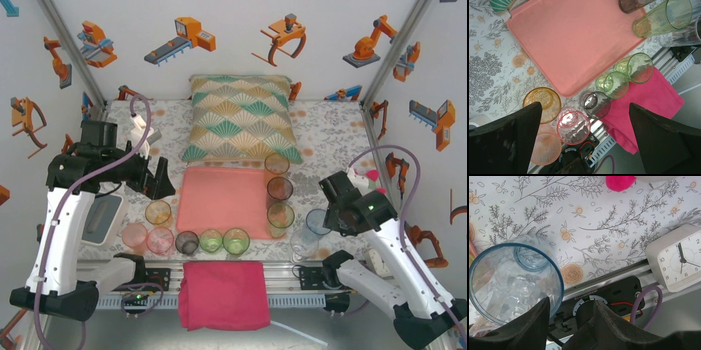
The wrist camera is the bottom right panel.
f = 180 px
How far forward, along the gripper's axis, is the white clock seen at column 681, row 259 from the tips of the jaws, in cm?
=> 12.4 centimeters.
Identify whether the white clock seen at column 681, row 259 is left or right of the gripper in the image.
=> Right.
